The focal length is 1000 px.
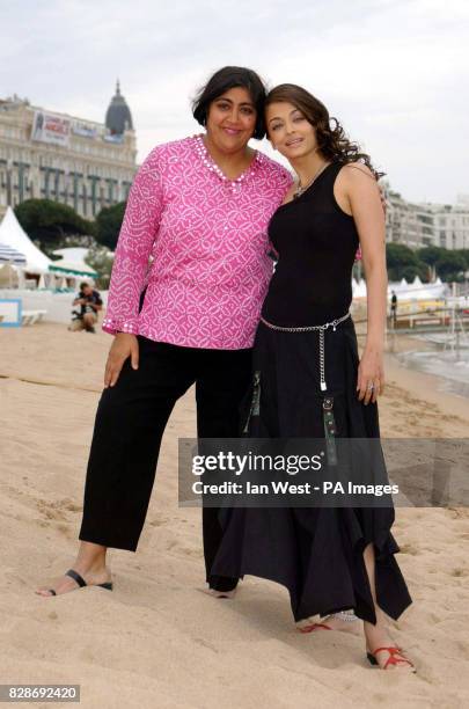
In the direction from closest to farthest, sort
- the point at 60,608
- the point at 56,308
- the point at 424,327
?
the point at 60,608, the point at 56,308, the point at 424,327

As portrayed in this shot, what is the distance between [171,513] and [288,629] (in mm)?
1653

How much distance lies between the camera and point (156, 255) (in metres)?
3.15

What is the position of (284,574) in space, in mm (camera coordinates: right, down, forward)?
(140, 616, 2816)

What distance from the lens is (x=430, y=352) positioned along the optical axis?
2516 cm

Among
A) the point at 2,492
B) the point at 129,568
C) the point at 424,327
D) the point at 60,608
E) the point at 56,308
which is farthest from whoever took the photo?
the point at 424,327

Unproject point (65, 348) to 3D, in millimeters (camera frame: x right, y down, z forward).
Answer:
(-2231, -84, 13250)

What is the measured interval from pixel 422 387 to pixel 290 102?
13031mm

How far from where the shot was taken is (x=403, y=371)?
63.0ft

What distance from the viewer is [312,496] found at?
2.84m

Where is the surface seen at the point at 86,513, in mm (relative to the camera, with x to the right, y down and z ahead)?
(-462, 496, 3129)

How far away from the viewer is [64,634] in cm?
257

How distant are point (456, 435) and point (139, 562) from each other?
631 cm

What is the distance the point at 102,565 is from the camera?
10.3 feet

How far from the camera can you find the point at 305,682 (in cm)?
249

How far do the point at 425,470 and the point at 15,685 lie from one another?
170 inches

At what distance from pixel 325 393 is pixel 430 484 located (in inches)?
120

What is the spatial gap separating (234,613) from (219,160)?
1.40 metres

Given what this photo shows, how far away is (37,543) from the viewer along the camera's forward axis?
3594 mm

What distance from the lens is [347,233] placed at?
288 centimetres

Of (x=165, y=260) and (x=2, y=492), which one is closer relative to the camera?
(x=165, y=260)

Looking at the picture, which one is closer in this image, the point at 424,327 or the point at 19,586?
the point at 19,586

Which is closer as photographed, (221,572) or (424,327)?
(221,572)
